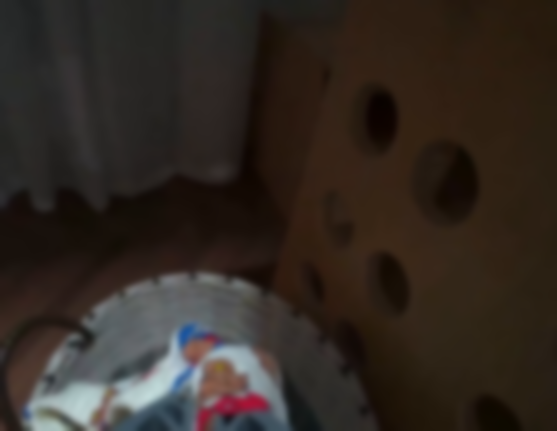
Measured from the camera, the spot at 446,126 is 0.271m away.
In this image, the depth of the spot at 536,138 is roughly 0.218m.
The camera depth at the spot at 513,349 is 0.244m.
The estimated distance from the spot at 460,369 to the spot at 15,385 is 0.698m.
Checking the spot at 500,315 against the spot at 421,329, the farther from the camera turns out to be the spot at 421,329.
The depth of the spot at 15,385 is 0.612m.
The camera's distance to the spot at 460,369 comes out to 0.281m.
